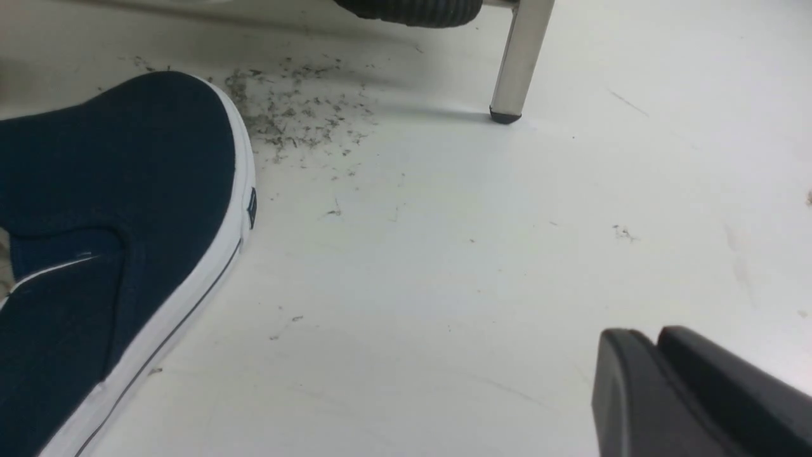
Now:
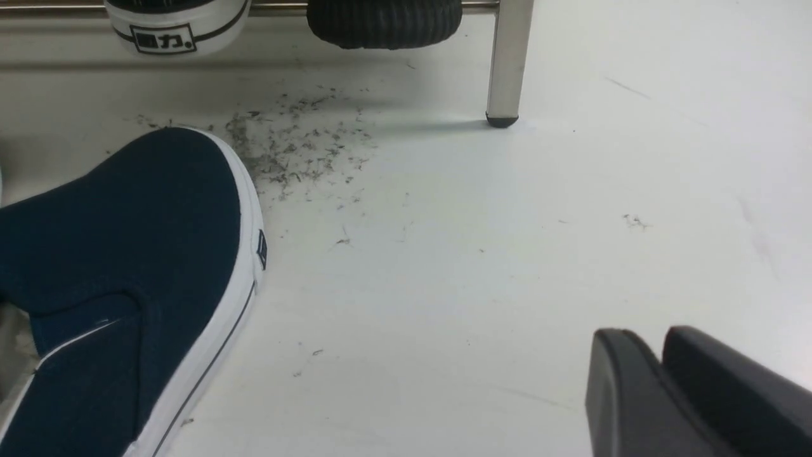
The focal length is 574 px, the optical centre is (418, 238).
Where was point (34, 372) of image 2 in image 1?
[8, 295]
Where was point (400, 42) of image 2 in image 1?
[419, 20]
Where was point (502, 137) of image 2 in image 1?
[503, 133]
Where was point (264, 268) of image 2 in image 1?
[251, 227]
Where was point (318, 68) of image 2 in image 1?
[326, 37]
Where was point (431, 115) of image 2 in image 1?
[434, 101]
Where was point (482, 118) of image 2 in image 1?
[485, 111]
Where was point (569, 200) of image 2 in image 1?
[562, 204]
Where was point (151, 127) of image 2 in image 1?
[148, 70]
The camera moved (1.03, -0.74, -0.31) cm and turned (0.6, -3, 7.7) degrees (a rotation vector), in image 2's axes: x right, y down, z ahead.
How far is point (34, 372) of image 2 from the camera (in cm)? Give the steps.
Match in image 1: (8, 295)
Lens distortion: small
Corrected for the turn = (8, 295) rotated by (-0.6, 3, -7.7) degrees = (62, 350)
Parallax in x = 62 - 34 = 28 px
Pixels from centre = 62 - 418 = -356 px
Depth = (focal length * move right - pixels from centre * move ahead) / parallax = (574 * 1.03 - (-356) * (-0.31)) / 28 = (591.22 - 110.36) / 28 = 480.86 / 28 = 17.2 cm
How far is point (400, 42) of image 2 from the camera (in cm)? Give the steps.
Match in image 1: (419, 20)
Lens distortion: small
Corrected for the turn = (419, 20) rotated by (-0.6, 3, -7.7) degrees = (420, 27)
Parallax in x = 420 - 400 = 20 px
Pixels from centre = 420 - 418 = 2 px
Depth = (focal length * move right - pixels from centre * move ahead) / parallax = (574 * 1.03 - 2 * (-0.31)) / 20 = (591.22 - (-0.62)) / 20 = 591.84 / 20 = 29.6 cm
